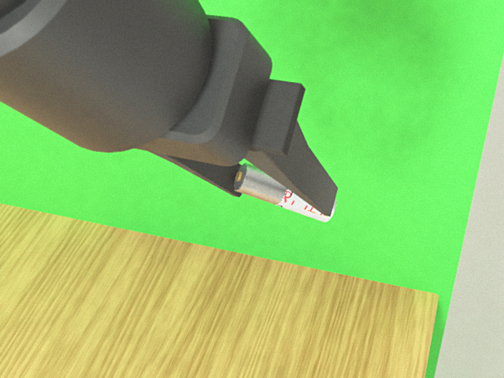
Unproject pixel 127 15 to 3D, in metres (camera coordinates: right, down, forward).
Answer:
(-0.031, -0.043, 0.201)

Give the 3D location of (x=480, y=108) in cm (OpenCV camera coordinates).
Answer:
(15.6, -5.5, 55.5)

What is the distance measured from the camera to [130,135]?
0.774ft

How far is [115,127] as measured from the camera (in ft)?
0.750

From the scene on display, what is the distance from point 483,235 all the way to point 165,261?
1.096 m

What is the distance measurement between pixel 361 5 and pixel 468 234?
3.976 ft

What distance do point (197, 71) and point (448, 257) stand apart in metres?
0.456

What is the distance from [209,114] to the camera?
24.2cm

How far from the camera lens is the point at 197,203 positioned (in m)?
0.696

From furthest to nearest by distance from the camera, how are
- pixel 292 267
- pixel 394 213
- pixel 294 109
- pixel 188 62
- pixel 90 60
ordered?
pixel 292 267 > pixel 394 213 > pixel 294 109 > pixel 188 62 > pixel 90 60

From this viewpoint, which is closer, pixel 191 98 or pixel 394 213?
pixel 191 98

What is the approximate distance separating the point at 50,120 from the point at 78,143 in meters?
0.024

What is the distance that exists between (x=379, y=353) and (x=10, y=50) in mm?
502

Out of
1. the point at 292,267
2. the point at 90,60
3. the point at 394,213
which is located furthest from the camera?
the point at 292,267

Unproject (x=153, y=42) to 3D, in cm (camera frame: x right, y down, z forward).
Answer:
(-2.6, -3.8, 21.3)

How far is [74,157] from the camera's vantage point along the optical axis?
0.705 m

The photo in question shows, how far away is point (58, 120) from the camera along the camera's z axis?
0.725ft

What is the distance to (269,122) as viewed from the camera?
26.5 centimetres

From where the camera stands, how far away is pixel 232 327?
65.7cm

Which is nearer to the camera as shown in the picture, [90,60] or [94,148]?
[90,60]

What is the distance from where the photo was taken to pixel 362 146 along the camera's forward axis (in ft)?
1.987

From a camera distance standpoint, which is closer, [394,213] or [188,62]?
[188,62]

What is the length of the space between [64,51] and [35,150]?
1.777 ft
